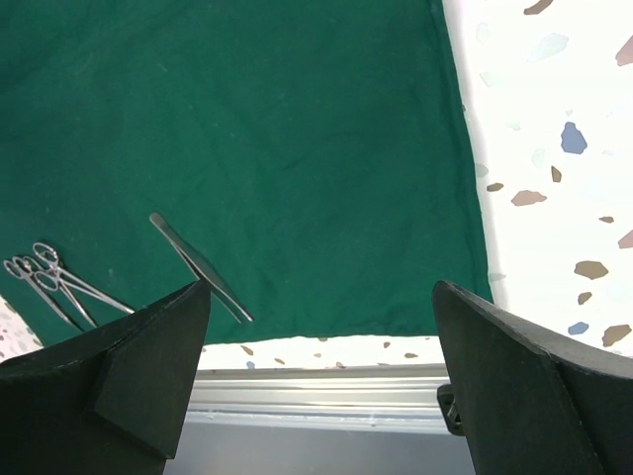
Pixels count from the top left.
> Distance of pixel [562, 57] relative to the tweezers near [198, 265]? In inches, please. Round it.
13 in
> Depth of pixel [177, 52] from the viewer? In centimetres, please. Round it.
26 cm
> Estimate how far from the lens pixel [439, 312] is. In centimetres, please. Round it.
14 cm
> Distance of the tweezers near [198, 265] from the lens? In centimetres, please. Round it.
38 cm
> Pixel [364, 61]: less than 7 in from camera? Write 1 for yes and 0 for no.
0
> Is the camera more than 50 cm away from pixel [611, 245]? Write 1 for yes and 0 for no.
0
